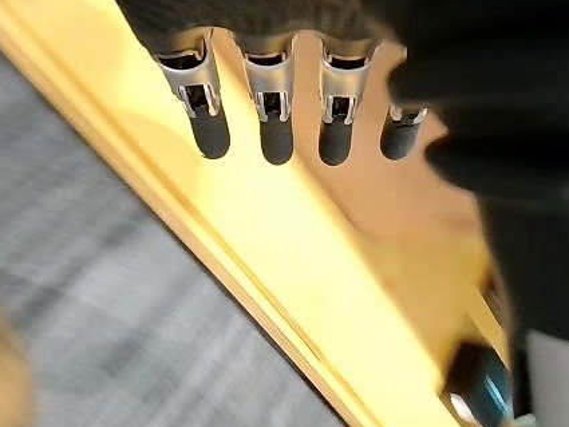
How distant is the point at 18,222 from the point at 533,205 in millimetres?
540

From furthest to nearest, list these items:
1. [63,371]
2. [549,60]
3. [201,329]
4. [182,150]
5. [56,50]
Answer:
[201,329]
[63,371]
[182,150]
[56,50]
[549,60]

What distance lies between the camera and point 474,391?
1.820 feet

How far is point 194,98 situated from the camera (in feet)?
0.473

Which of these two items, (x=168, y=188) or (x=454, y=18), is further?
(x=168, y=188)

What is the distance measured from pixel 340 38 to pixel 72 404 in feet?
1.786

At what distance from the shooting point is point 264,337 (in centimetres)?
64.7

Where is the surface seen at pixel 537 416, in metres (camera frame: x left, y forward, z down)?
(-0.047, 0.072, 0.038)

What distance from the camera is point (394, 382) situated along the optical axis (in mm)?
538

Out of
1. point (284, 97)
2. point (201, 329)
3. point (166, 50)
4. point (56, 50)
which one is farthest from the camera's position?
point (201, 329)

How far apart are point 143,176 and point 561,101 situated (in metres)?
0.357

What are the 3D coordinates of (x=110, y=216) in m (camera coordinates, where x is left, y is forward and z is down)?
(0.224, 0.529, 0.003)

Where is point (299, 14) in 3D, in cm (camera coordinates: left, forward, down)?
(-0.3, 8.3, -4.1)

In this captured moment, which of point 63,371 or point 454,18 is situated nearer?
point 454,18

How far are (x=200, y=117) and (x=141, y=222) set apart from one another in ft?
1.412

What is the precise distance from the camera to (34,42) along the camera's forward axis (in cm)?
32.4

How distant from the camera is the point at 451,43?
0.056 m

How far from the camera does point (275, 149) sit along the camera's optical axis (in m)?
0.187

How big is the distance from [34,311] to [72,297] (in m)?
0.041

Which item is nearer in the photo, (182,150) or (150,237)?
(182,150)

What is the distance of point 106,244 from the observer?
52.4cm

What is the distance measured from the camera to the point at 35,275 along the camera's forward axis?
1.568 ft

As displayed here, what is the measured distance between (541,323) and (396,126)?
0.095 m
